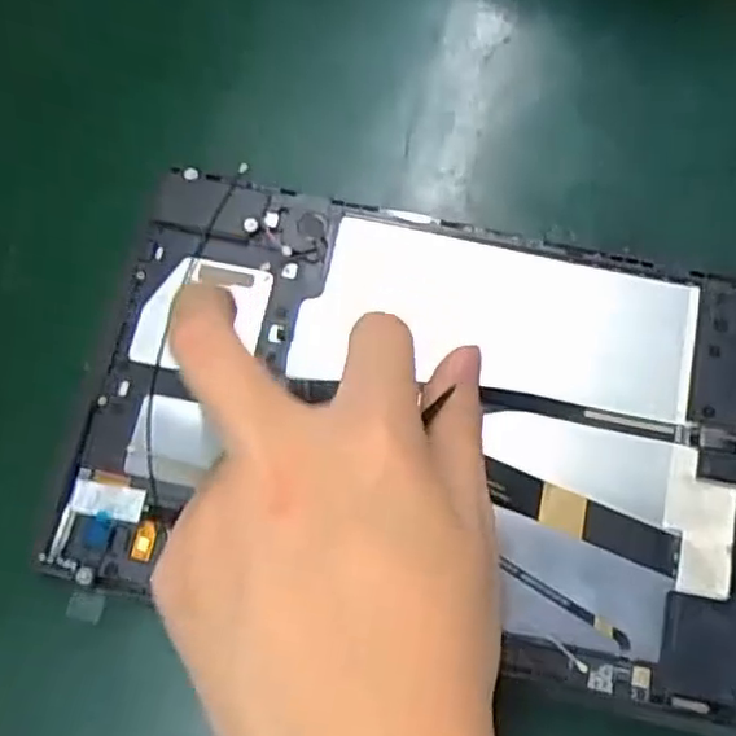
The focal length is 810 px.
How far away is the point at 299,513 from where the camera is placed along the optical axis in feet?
0.639

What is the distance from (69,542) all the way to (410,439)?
12.3cm

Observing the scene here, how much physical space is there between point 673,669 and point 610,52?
0.255 m

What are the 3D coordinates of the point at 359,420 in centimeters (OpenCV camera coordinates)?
(-0.2, 1.4, 20.8)

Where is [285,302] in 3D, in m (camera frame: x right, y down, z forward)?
(-0.029, -0.023, 0.287)

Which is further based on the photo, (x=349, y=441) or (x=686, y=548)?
(x=686, y=548)

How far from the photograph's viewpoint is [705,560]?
0.840ft

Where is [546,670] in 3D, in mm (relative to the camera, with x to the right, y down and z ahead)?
(55, 94, 245)

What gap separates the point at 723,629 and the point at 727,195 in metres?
0.176

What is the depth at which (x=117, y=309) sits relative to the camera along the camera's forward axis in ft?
0.935

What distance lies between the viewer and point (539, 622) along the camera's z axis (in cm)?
25.2

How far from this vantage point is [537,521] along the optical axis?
0.261 m

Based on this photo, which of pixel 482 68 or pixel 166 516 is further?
pixel 482 68

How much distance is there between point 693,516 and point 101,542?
19.3 cm

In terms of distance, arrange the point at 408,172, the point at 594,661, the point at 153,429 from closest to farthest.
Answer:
the point at 594,661, the point at 153,429, the point at 408,172

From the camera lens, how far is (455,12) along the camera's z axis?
0.353 meters

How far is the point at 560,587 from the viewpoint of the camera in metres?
0.257

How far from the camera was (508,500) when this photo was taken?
0.858 feet

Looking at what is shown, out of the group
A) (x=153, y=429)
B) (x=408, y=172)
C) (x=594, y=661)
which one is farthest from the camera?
(x=408, y=172)

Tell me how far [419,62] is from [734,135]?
0.446ft

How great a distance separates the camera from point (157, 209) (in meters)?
0.293

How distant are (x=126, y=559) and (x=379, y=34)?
0.237 m
